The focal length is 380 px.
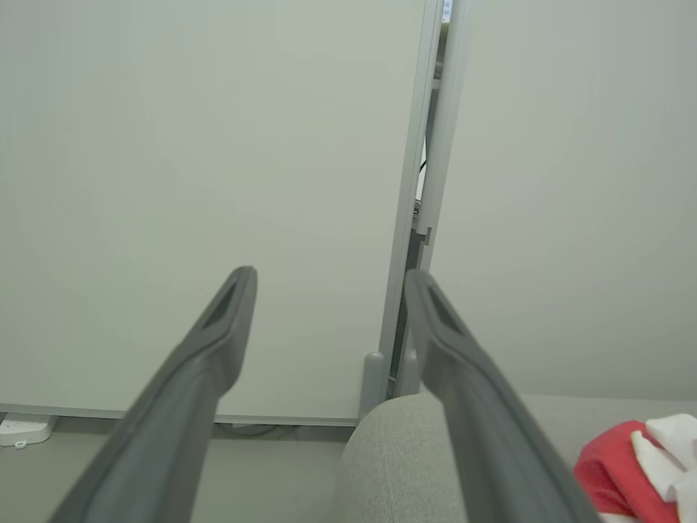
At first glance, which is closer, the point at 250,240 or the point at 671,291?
the point at 250,240

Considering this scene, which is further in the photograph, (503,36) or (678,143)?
(678,143)

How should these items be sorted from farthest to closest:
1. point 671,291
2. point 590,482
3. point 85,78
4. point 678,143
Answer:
point 671,291 > point 678,143 > point 85,78 > point 590,482

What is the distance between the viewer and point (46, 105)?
57.6cm

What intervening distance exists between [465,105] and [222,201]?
1.453 feet

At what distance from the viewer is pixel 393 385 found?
2.645 ft

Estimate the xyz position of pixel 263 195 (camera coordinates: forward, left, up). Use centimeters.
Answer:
(65.3, 14.8, 11.5)

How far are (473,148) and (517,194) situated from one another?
0.390 feet

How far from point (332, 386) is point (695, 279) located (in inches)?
30.37

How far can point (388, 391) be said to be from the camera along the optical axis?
810mm

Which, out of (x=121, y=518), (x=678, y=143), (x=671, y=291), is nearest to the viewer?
(x=121, y=518)

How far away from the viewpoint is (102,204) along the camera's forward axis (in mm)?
629

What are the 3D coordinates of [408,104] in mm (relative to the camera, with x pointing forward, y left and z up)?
(632, -98, 262)

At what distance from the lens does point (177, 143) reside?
2.013 feet

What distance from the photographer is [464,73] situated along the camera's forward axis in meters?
0.620

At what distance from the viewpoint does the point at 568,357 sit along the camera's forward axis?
80.4cm

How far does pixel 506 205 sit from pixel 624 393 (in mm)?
533

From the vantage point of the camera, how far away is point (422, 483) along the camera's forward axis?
1.123 ft

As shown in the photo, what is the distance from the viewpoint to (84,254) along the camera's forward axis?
64.9 cm

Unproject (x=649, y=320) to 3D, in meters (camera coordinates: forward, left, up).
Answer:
(0.788, -0.623, -0.122)

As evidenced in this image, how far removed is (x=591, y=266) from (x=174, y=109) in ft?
2.644

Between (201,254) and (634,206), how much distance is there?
80.2 cm

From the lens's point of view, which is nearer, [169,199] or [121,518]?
[121,518]
